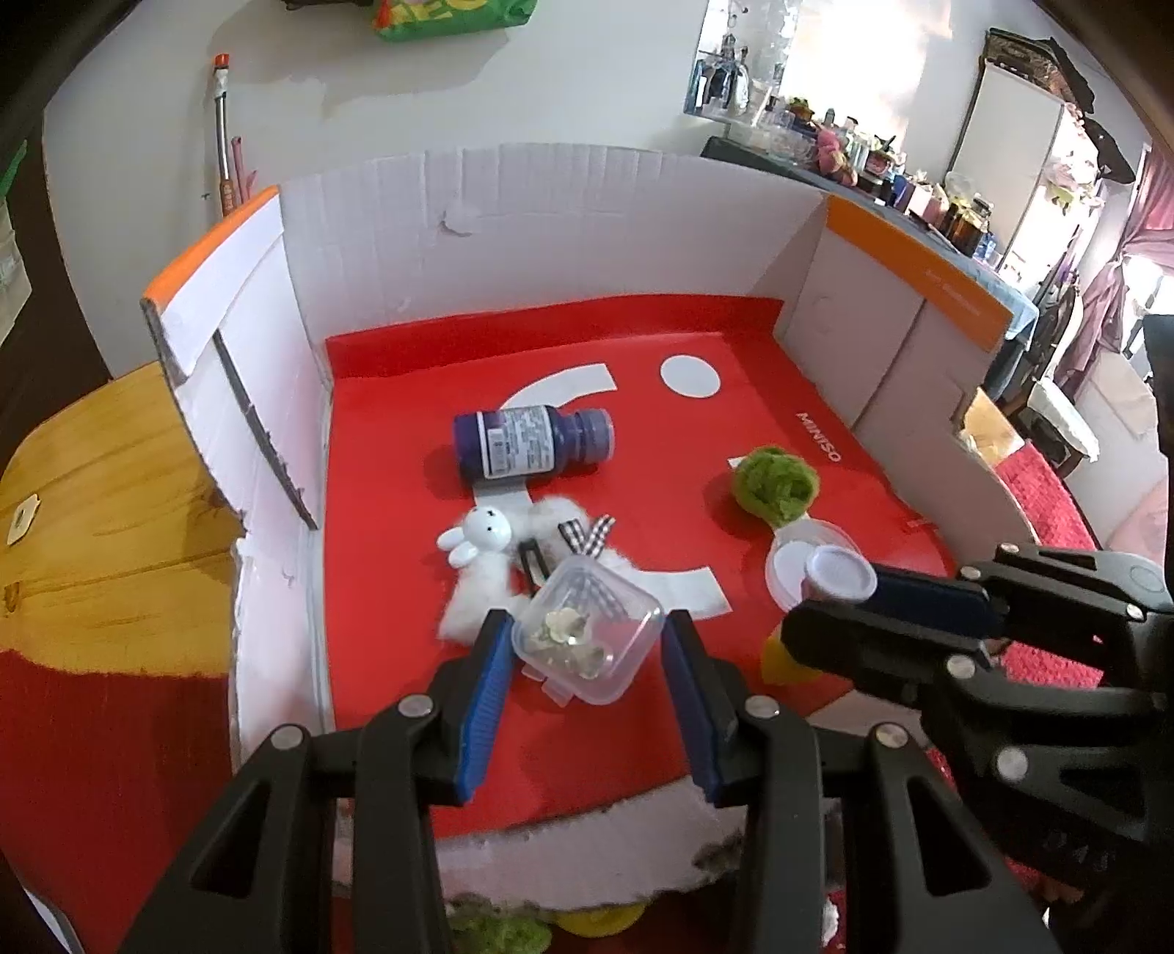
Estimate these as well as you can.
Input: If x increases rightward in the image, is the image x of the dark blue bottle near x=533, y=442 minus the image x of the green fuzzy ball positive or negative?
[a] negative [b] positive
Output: [a]
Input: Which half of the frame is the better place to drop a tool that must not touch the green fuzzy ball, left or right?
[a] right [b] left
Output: [b]
